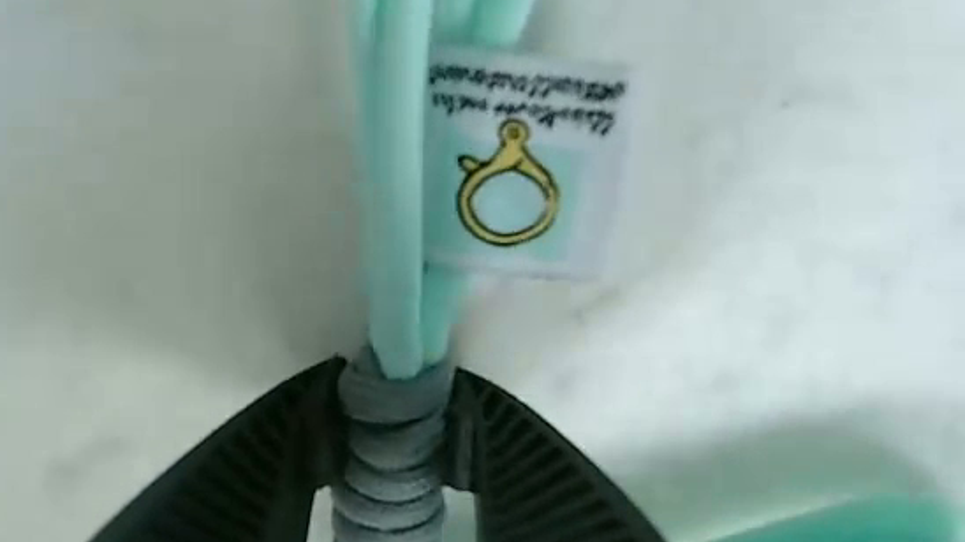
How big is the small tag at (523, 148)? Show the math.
Real span ≈ 3.5 cm
Edge pixels: (512, 271), (532, 57)
Apparent span = √((532 - 512)² + (271 - 57)²) = 215 px
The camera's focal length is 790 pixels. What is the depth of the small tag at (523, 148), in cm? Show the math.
Distance from the camera = focal length × real span / apparent span = 790 × 3.5 / 215 = 12.9 cm
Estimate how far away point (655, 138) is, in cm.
13.6
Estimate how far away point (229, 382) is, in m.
0.151
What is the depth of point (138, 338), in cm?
14.7
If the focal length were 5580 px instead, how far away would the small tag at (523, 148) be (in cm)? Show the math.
Distance from the camera = focal length × real span / apparent span = 5580 × 3.5 / 215 = 90.8 cm
